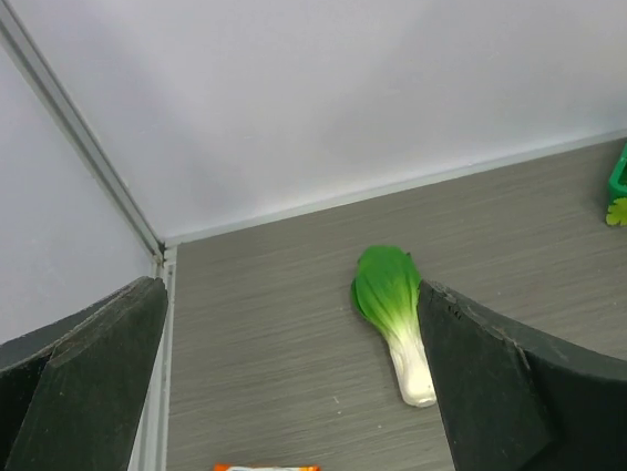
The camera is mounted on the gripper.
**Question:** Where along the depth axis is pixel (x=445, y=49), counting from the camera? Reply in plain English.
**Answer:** The distance between the lens and pixel (x=445, y=49) is 69.5cm.

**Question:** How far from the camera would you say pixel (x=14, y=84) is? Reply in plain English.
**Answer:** Judging by eye, pixel (x=14, y=84) is 54.7cm from the camera.

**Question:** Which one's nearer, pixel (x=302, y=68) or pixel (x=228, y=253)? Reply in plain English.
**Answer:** The nearer to the camera, of pixel (x=302, y=68) and pixel (x=228, y=253), is pixel (x=302, y=68).

